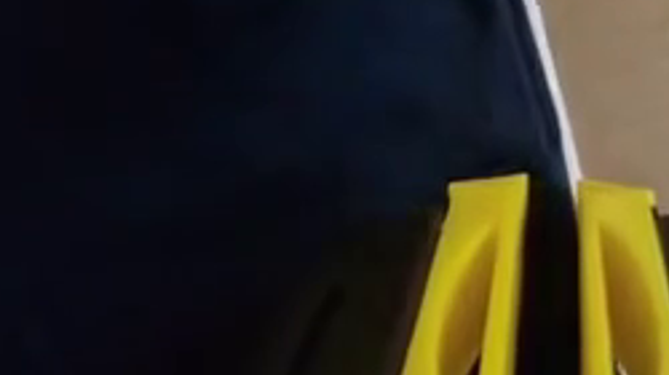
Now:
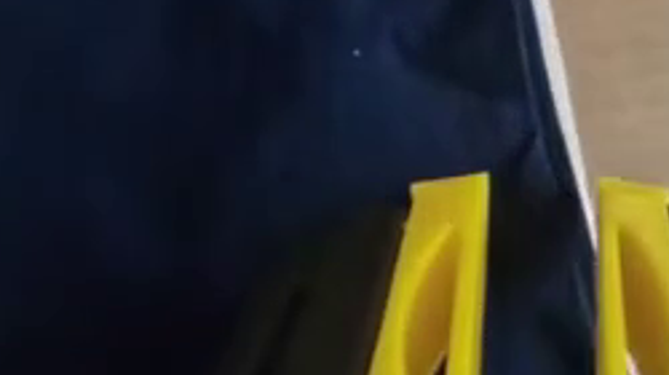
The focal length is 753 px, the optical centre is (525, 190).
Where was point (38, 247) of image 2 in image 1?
out of view
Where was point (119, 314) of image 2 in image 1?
[110, 8]
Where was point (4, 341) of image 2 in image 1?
[21, 42]
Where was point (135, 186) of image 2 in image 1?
out of view
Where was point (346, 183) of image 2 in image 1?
out of view
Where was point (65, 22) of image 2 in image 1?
out of view
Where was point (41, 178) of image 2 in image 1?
out of view
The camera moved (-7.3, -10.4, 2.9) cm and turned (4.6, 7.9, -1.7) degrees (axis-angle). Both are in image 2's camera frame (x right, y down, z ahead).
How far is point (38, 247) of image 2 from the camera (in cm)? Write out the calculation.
Match in image 1: out of view, so can't triangulate
Depth ≈ 23.7 cm
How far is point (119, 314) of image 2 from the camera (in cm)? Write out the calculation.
Match in image 1: (110, 8)
Lens distortion: too large to triangulate
Depth ≈ 23.7 cm
